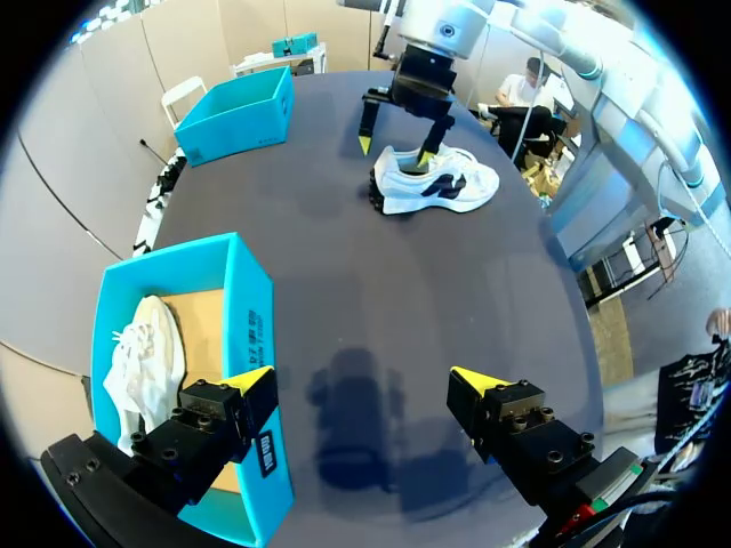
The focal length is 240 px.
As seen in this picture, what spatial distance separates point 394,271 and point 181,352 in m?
0.392

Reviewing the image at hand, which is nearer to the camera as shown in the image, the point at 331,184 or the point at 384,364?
the point at 384,364

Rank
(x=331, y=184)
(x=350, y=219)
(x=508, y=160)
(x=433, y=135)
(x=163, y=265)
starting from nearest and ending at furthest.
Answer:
(x=163, y=265), (x=433, y=135), (x=350, y=219), (x=331, y=184), (x=508, y=160)

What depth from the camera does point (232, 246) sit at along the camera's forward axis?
0.815ft

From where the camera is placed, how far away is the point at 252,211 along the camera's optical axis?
44.6 cm

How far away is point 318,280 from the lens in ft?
1.270

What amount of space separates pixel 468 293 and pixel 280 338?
31.5 centimetres

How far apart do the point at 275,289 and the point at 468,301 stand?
32.1 cm

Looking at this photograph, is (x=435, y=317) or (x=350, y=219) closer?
(x=435, y=317)

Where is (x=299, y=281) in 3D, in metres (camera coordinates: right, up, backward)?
(-0.104, -0.003, -0.386)

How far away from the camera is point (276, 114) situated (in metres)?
0.464

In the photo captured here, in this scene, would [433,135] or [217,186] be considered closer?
[433,135]

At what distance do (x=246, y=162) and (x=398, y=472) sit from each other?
723mm

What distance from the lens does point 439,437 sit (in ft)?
0.945

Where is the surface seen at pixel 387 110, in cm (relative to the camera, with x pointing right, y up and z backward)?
(7.8, 54.7, -63.9)

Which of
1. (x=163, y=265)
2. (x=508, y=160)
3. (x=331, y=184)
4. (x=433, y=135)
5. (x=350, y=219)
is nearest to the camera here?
(x=163, y=265)

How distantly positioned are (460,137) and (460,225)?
1.192 feet

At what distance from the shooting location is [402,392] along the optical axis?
1.045 ft

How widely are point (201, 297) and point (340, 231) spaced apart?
0.283 meters

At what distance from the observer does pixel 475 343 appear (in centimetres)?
34.9

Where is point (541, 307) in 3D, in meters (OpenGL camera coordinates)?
(0.347, -0.055, -0.375)

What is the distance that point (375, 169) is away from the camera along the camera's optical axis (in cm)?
39.2

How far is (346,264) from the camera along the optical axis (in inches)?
15.75
